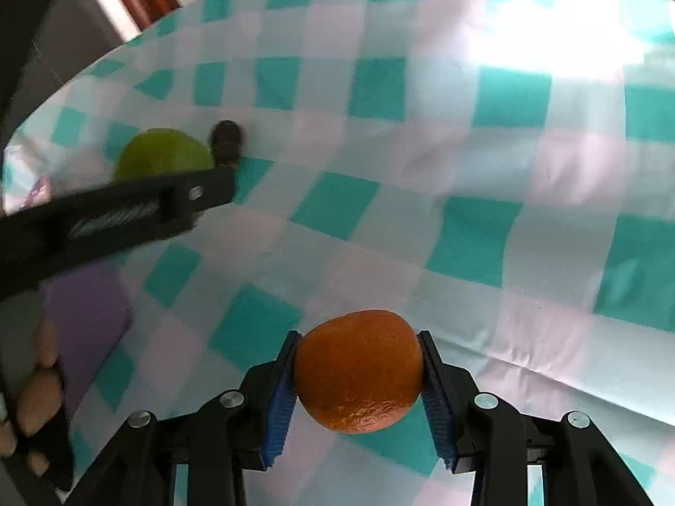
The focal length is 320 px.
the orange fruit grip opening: 4 centimetres
